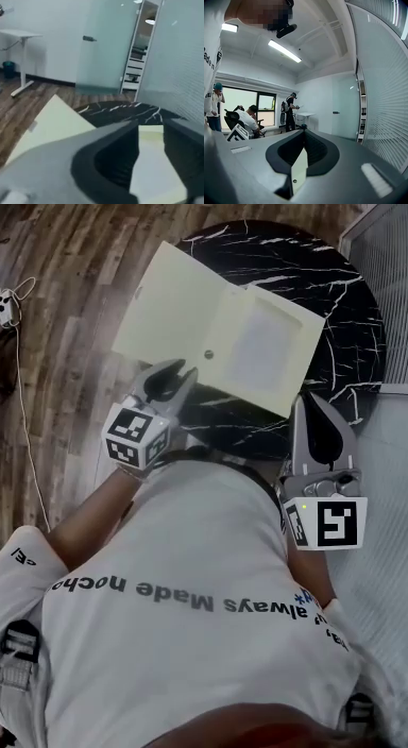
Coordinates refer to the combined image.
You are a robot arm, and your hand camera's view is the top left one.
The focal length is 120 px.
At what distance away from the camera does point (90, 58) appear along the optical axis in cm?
191.1

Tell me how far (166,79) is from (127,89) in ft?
5.607

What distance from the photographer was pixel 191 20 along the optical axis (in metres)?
0.541

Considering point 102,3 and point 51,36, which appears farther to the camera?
point 51,36

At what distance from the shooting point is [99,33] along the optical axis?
67.44 inches

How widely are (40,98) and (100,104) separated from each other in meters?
1.423

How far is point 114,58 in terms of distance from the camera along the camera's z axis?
1.969m

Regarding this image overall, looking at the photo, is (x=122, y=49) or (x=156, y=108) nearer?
(x=156, y=108)

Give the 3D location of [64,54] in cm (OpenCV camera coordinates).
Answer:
(-67.2, -76.0, 197.1)

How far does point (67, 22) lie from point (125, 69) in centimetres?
129.6

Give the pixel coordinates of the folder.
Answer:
(153, 172)

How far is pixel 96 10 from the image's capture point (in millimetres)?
1524

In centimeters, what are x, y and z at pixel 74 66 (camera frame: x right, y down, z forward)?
(-49.6, -58.5, 208.4)

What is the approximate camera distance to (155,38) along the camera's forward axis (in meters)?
1.054

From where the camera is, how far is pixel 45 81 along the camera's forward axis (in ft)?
7.275

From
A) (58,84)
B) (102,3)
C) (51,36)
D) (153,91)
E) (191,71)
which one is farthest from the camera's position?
(58,84)

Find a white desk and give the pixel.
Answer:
(17, 33)

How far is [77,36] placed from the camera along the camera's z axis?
182.8 cm

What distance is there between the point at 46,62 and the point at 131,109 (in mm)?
1888
